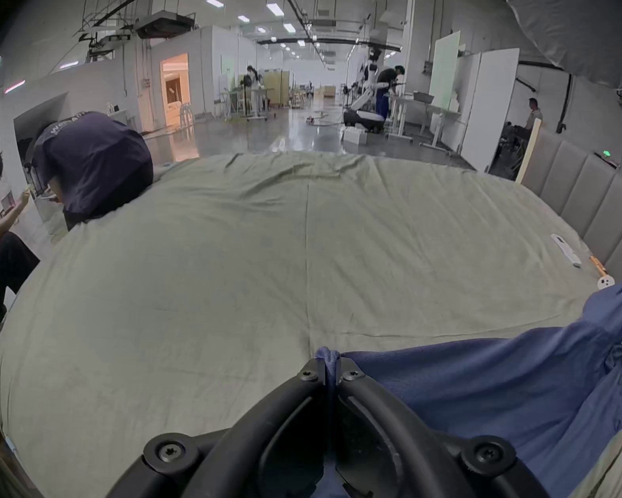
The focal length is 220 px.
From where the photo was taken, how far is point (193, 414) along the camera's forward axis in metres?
0.178

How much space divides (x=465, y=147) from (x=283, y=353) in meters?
3.676

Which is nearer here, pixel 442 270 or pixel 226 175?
pixel 442 270

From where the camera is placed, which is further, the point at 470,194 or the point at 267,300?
the point at 470,194

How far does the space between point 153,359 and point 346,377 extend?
274mm

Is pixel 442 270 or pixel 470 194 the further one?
pixel 470 194

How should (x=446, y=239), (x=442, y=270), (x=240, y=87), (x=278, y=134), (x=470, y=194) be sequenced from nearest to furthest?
(x=442, y=270), (x=446, y=239), (x=470, y=194), (x=278, y=134), (x=240, y=87)

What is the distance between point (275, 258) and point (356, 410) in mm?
311

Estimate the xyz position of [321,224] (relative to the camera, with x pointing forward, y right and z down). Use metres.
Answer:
(0.440, 0.020, -0.047)

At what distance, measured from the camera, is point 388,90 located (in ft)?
10.506

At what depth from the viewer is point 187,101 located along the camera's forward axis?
5.150 meters

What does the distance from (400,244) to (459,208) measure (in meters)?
0.296

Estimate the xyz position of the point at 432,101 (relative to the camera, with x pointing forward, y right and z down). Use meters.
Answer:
(2.898, 1.966, -2.522)

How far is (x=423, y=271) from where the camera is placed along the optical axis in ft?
1.128

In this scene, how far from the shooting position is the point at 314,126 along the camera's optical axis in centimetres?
393.8

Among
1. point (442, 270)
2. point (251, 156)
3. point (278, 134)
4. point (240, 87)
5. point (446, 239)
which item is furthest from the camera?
point (240, 87)

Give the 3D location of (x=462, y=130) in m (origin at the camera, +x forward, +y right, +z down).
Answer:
(2.618, 2.269, -1.873)

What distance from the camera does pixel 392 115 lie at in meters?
4.007

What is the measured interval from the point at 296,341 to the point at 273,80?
23.162 ft

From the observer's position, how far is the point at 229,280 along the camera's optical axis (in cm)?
32.8

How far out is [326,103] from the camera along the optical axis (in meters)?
5.609

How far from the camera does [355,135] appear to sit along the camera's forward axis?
9.124 feet

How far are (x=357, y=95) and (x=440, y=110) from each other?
151.1 centimetres
